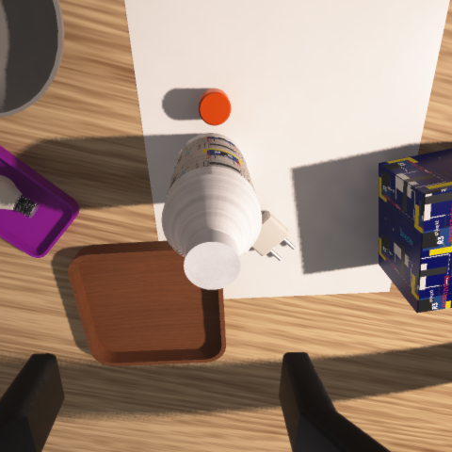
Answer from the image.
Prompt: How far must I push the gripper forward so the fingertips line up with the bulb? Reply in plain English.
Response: Along the gripper's pointing direction, the bulb lies ahead of the fingertips by 22.6 centimeters.

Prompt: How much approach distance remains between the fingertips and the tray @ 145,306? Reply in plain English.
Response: The gripper's remaining advance to be level with the tray @ 145,306 is 25.9 centimeters.

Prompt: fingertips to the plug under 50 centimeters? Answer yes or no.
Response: Yes.

